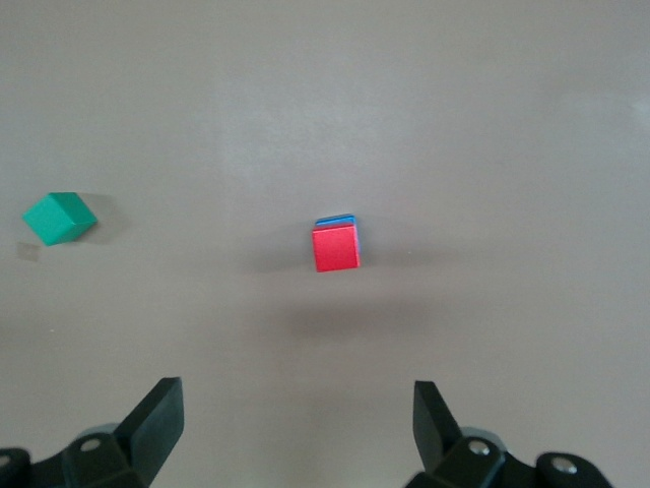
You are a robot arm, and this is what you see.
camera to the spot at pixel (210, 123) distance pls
~51.5 cm
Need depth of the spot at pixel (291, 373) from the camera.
~57.1 cm
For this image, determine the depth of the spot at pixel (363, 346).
~56.4 cm
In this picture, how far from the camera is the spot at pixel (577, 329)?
~56.0 cm
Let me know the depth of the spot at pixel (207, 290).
~55.1 cm
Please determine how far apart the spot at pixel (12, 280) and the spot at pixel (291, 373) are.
~41.6 cm
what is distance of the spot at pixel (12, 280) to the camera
~54.9 cm
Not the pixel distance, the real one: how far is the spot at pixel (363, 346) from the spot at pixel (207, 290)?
~23.4 cm
